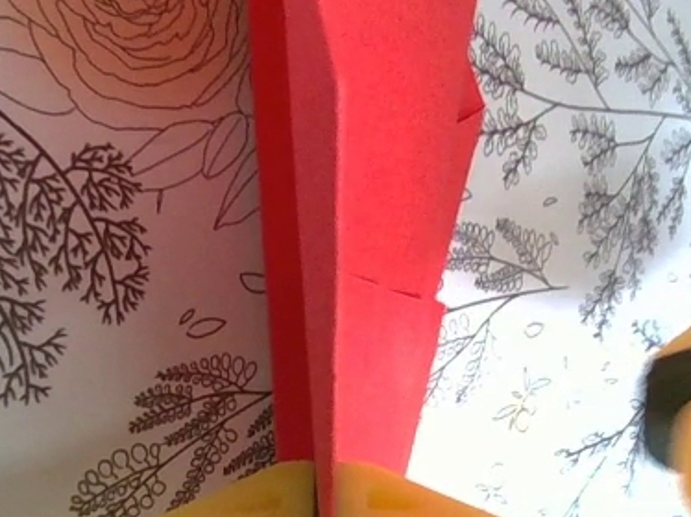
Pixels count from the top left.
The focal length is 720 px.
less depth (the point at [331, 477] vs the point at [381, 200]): the point at [331, 477]
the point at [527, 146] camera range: 15.0 centimetres
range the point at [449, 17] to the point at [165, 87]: 5.9 centimetres
